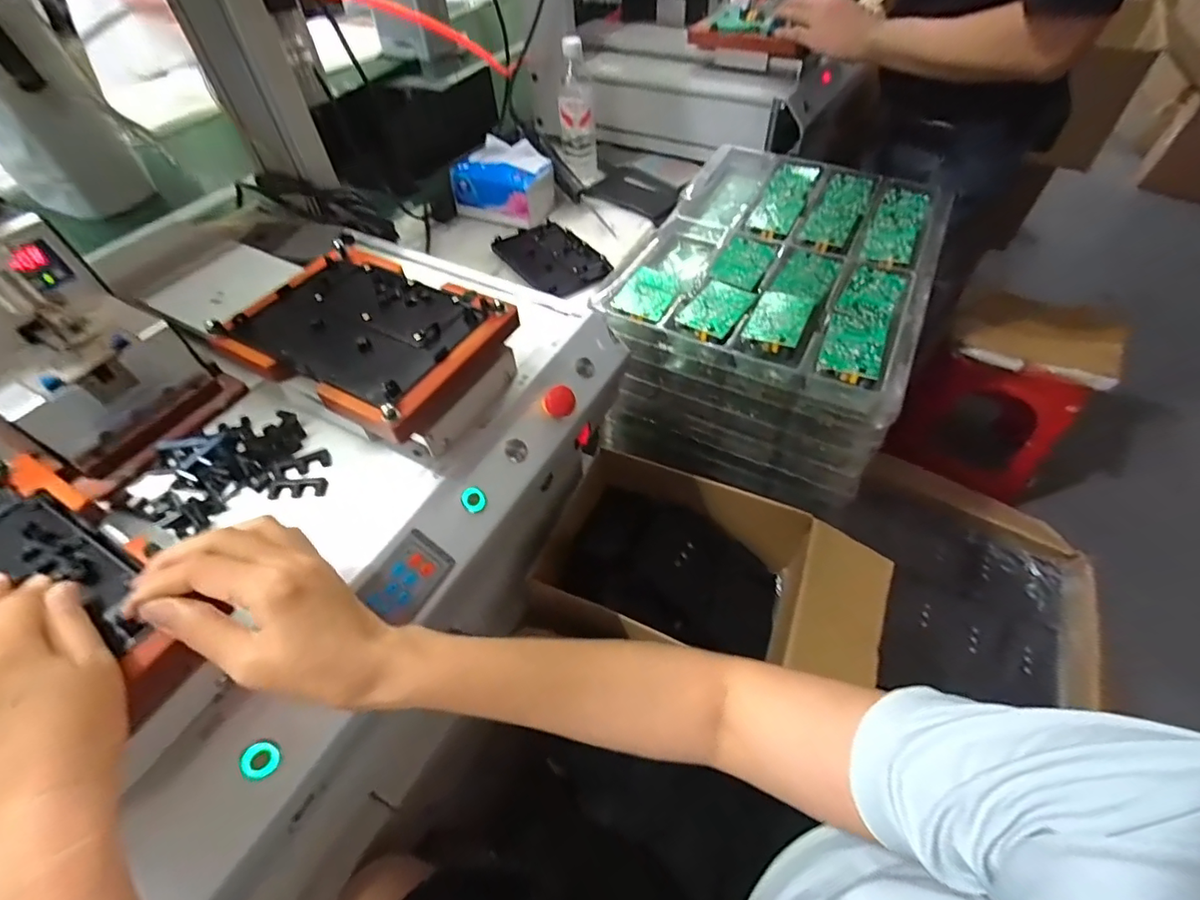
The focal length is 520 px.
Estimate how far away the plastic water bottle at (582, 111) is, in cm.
94.4
